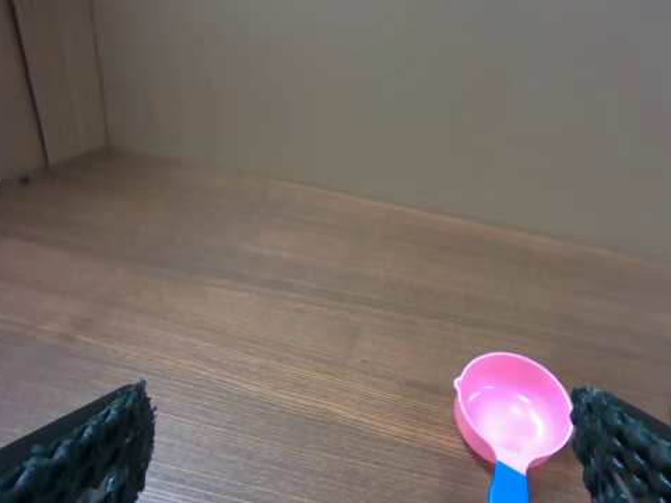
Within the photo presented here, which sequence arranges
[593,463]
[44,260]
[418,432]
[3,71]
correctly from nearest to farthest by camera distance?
1. [593,463]
2. [418,432]
3. [44,260]
4. [3,71]

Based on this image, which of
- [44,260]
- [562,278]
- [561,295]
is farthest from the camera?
[562,278]

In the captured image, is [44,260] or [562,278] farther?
[562,278]

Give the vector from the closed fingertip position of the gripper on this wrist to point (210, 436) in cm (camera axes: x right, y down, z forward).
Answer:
(-8.3, 8.0, 18.9)

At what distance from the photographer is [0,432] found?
27.5 cm

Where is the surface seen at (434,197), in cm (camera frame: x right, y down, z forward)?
(13.5, -7.3, 61.0)

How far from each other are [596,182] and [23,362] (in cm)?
60.3

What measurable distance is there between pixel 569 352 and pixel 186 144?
0.570m

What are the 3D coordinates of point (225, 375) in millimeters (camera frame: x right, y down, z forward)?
(-77, 88, 328)

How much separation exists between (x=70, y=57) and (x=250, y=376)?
523 mm

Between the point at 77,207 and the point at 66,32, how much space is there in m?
0.244

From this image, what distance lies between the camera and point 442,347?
0.374 metres

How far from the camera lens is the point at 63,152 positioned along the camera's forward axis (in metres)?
0.633

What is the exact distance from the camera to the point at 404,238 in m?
0.542

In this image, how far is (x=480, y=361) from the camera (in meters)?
0.306

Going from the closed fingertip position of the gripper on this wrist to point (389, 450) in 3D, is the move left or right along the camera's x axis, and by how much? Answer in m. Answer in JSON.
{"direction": "right", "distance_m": 0.027}

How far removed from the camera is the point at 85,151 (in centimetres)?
66.7

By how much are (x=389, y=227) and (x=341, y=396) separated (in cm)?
28.2

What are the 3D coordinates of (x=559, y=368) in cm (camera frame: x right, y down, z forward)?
(18.8, 9.8, 36.4)

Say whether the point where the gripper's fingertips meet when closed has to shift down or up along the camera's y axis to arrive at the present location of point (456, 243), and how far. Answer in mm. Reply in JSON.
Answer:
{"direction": "up", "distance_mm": 43}

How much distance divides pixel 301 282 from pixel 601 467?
0.362m

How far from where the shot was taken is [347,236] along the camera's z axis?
0.527 m

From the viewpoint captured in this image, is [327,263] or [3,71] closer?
[327,263]

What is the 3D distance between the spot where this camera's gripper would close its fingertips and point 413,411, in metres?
0.236

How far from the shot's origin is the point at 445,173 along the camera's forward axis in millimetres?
591

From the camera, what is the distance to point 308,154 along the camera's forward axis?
2.078 feet

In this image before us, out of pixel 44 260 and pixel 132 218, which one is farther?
pixel 132 218
